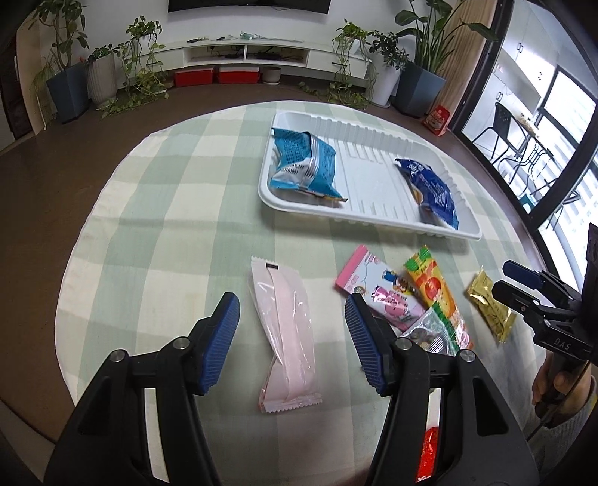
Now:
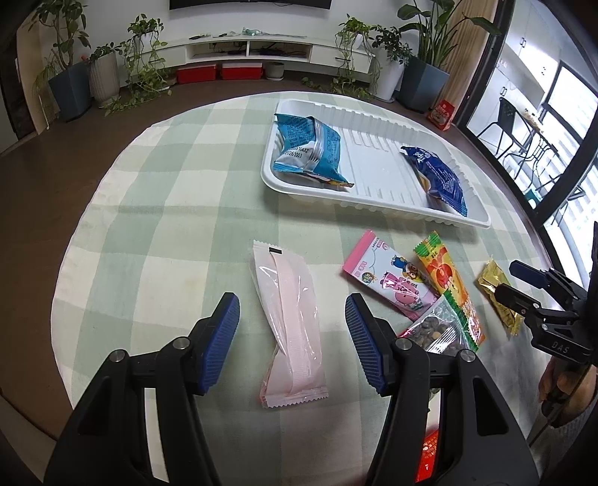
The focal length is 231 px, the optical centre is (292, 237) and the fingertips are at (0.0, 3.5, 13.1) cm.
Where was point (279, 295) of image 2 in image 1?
[276, 309]
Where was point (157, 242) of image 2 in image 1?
[158, 256]
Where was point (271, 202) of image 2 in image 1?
[268, 217]
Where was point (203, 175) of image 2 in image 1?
[201, 189]
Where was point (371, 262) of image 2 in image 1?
[363, 276]
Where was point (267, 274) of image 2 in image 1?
[264, 289]
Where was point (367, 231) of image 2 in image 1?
[360, 246]
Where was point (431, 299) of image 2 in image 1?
[420, 311]
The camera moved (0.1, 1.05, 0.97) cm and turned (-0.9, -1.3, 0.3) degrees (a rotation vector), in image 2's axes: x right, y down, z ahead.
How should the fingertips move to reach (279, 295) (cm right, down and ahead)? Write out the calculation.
In image 1: (276, 309)
Lens distortion: too large to triangulate
Depth by eye ≈ 14.5 cm
Right of the camera = (x - centre x) · depth / focal length = (279 - 292) · 14.5 / 231 = -0.8 cm
Down from the camera = (y - centre y) · depth / focal length = (295 - 237) · 14.5 / 231 = 3.6 cm
From the fingertips = (right, down, depth) - fingertips = (-0.8, 3.6, 14.5) - (0.0, 3.5, 13.1) = (-0.8, 0.1, 1.4) cm
Is that point where the fingertips would close? maybe
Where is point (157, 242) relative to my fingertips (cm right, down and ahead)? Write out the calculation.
In image 1: (158, 256)
Lens distortion: too large to triangulate
Depth by eye ≈ 17.9 cm
Right of the camera ≈ -11.9 cm
Down from the camera ≈ 0.5 cm
From the fingertips = (right, down, depth) - fingertips = (-11.9, 0.5, 17.9) - (0.0, 3.5, 13.1) = (-11.9, -3.0, 4.8) cm
Is that point where the fingertips would close? no
